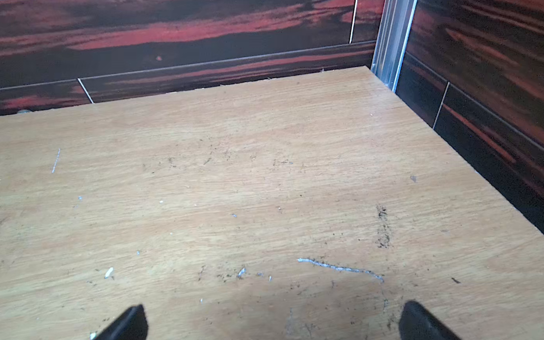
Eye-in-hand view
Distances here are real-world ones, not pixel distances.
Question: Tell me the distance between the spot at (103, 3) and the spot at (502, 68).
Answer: Around 49.9 cm.

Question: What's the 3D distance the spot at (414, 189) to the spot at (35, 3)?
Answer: Estimated: 51.5 cm.

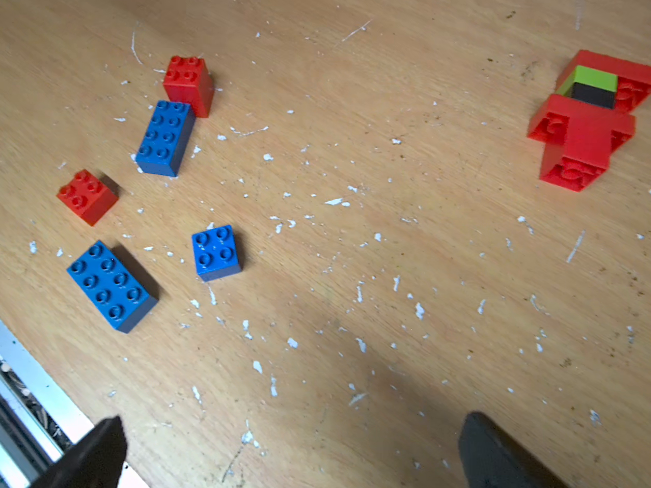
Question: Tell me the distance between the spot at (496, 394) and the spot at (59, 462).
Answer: Around 25.2 cm.

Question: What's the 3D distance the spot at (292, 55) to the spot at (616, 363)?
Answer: Estimated: 35.7 cm.

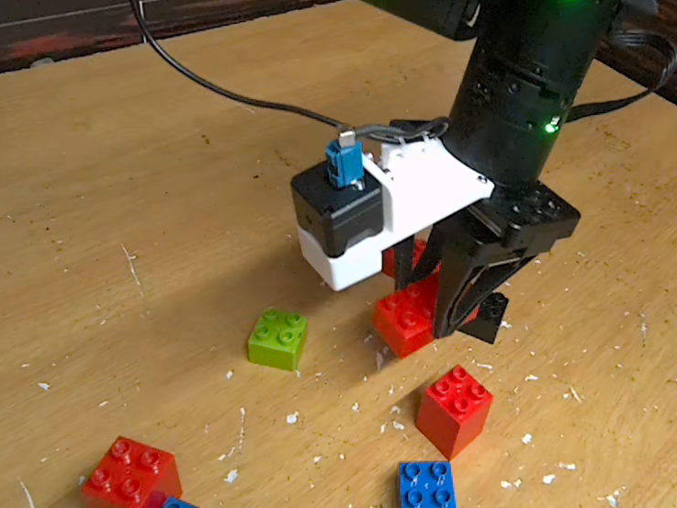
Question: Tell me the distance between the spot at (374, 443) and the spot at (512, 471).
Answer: Around 8.9 cm.

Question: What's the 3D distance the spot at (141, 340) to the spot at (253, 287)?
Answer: Estimated: 8.4 cm.

